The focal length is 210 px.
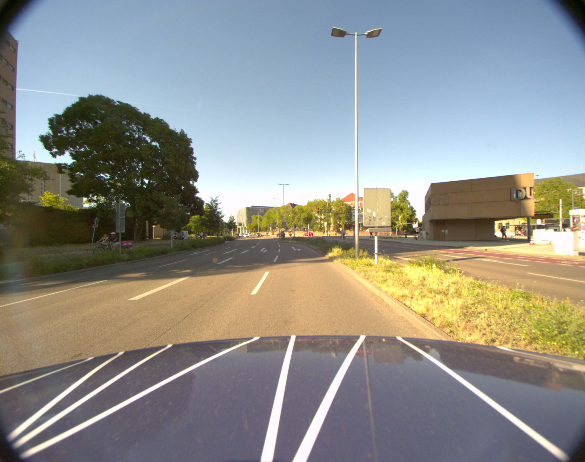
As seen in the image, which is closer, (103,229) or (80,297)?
(80,297)

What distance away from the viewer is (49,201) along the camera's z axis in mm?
46474

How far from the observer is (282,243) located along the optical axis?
3052 cm

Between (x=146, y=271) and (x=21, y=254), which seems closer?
(x=146, y=271)

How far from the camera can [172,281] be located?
7.68 m

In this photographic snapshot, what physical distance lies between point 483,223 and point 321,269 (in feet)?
98.6

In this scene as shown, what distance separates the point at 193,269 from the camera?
1028 centimetres

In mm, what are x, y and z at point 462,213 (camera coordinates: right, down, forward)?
(20547, -2394, 25053)

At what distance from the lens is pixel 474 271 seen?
27.7 feet

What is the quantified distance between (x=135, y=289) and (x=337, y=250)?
10.2 meters

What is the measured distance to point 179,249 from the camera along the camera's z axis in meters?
20.1

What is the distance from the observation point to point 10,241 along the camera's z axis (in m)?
21.0

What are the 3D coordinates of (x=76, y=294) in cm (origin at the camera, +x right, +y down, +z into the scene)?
(-672, 190, 636)

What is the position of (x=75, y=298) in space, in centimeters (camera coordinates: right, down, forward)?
(-642, 190, 603)

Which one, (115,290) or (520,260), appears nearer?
(115,290)

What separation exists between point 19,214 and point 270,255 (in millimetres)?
11851

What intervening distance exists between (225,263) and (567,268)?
15.6m

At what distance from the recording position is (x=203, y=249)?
23456mm

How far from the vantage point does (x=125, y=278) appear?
8750mm

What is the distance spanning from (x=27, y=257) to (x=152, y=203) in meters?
12.3

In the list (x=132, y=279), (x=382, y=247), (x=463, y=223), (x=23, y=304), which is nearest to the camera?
(x=23, y=304)

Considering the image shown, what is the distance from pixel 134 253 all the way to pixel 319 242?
48.9 ft

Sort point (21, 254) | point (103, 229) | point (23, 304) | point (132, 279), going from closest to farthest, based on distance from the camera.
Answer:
point (23, 304)
point (132, 279)
point (21, 254)
point (103, 229)
